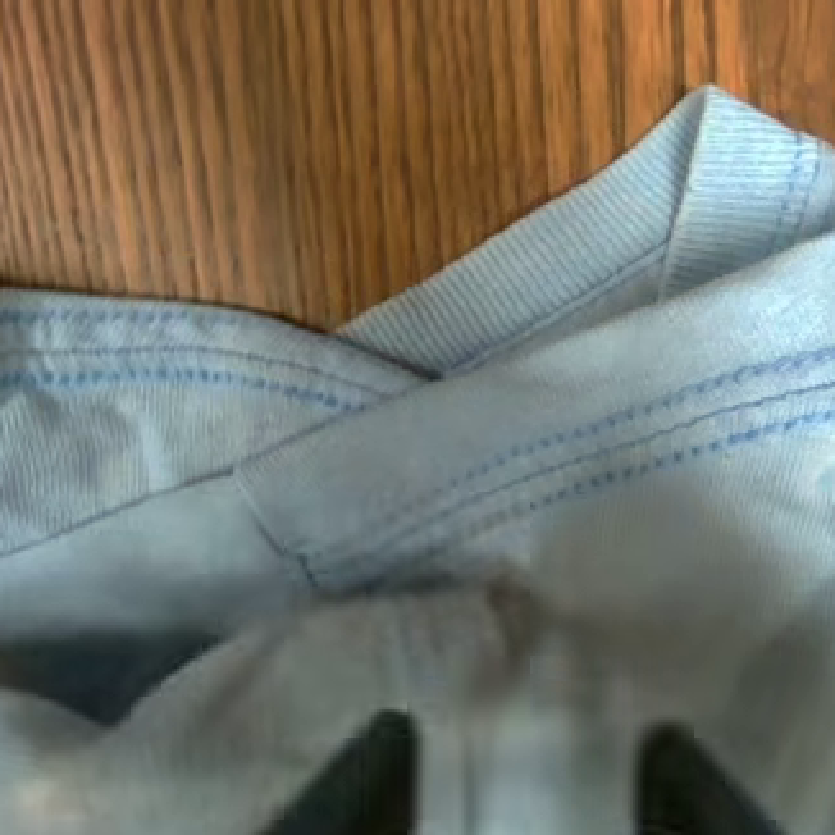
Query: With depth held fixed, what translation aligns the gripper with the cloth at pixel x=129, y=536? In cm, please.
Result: left: 5.8, up: 0.9
